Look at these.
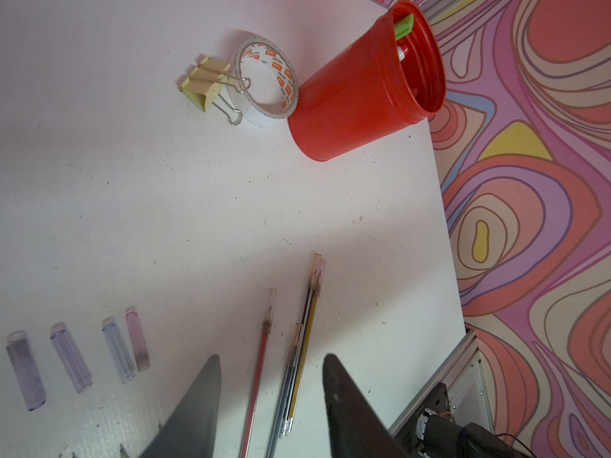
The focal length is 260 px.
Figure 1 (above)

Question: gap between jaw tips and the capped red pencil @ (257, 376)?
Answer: 22.1 cm.

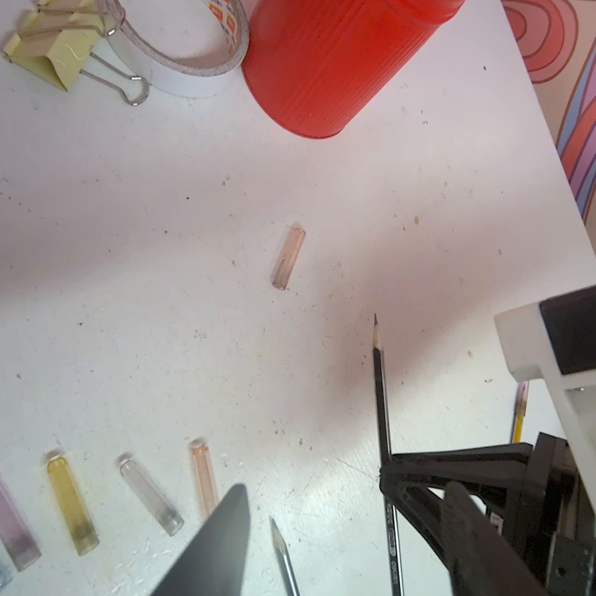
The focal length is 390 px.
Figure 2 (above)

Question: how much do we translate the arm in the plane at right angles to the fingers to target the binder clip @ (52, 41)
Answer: Left 16.1 cm and up 10.7 cm.

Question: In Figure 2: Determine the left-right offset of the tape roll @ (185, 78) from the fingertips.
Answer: Left 10.6 cm.

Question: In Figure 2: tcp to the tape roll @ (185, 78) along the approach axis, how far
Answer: 22.4 cm.

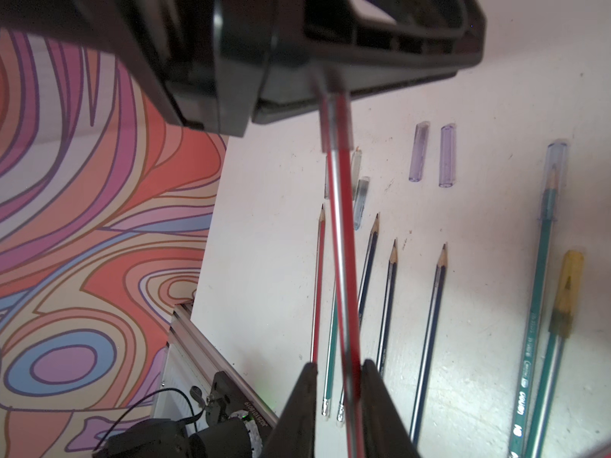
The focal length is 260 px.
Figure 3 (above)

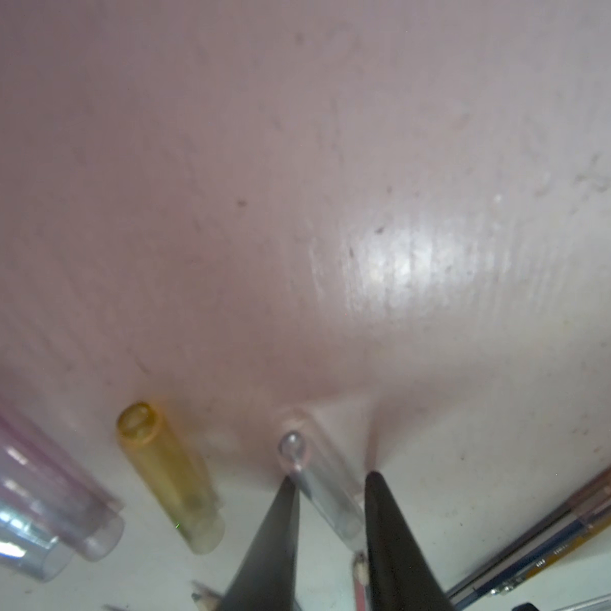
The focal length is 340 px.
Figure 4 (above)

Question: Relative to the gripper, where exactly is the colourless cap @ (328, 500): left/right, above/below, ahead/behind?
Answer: Left 0.1 cm, down 0.8 cm and forward 0.3 cm.

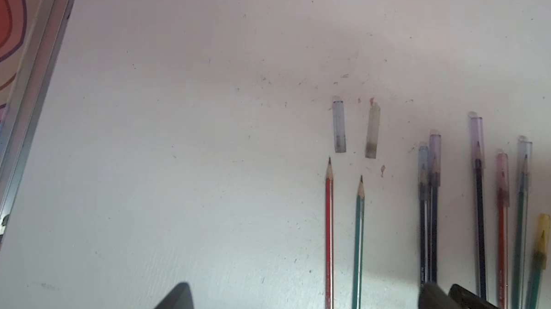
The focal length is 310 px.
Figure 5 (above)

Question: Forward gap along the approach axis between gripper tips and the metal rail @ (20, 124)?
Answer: 21.5 cm.

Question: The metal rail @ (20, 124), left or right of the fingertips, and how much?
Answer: Left 28.6 cm.

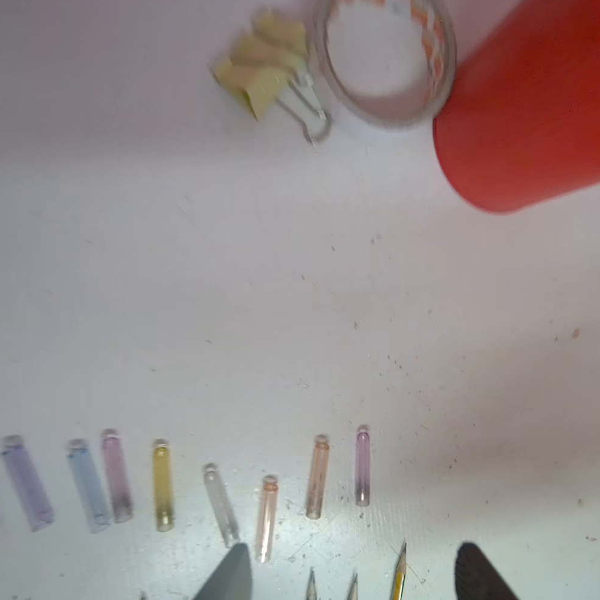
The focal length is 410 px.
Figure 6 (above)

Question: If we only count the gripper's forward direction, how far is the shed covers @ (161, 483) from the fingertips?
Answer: 12.5 cm.

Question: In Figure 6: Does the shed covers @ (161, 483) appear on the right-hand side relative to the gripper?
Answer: Nope.

